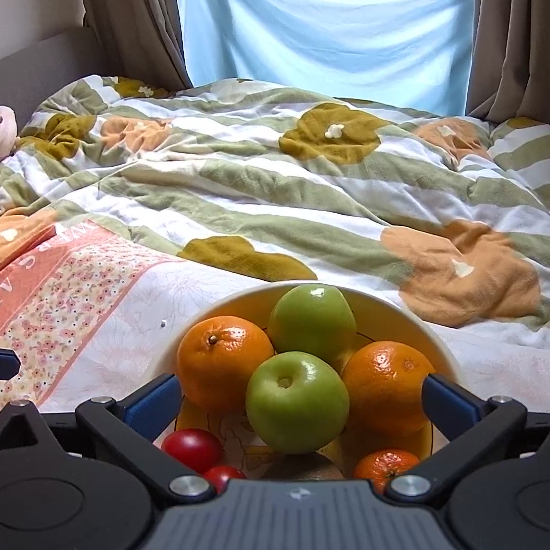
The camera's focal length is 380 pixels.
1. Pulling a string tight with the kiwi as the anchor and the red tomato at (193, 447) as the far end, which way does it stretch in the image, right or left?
Left.
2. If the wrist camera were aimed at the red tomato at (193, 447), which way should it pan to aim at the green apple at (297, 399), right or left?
Right.
